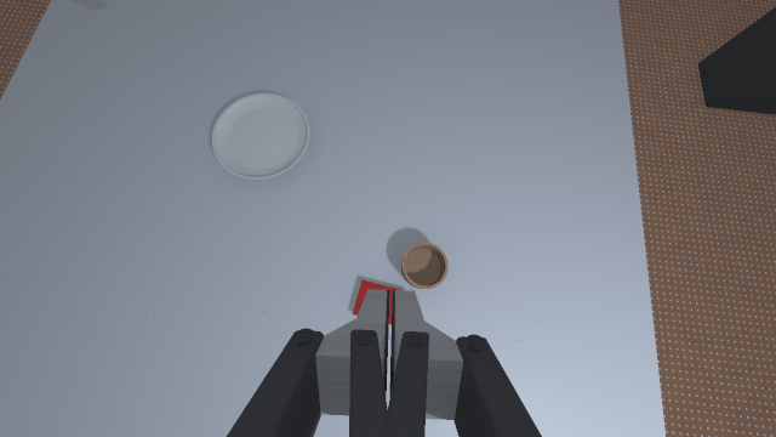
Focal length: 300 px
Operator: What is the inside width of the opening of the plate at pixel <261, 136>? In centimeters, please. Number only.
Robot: 14.3
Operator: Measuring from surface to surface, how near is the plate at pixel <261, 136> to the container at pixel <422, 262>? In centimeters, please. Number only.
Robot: 21.4
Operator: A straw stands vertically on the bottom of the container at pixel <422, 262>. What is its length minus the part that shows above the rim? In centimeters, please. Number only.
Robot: 2.7
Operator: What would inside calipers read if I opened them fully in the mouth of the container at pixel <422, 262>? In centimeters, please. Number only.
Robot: 5.5
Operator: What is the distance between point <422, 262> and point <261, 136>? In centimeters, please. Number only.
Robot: 32.0
